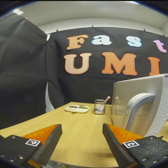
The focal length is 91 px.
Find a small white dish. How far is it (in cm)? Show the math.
Location: (77, 108)
Opposite edges: (64, 108), (89, 109)
Apparent size = sqrt((89 - 64)^2 + (109 - 108)^2) = 25 px
Actual size ≈ 17.1 cm
Distance = focal length * actual size / apparent size = 91 * 17.1 / 25 = 62.2 cm
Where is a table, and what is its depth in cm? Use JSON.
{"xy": [81, 145], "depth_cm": 23.8}
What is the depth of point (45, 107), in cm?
109.4
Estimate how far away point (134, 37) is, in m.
0.800
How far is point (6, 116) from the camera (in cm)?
56.3
